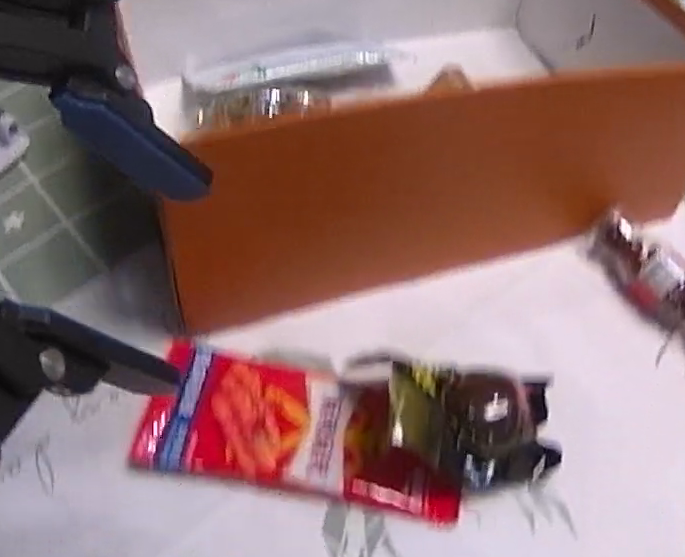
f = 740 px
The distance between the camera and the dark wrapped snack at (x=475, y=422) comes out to 30.0 cm.
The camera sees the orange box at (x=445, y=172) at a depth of 32.9 cm.
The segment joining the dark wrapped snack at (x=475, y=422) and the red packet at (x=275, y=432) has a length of 8.4 cm.
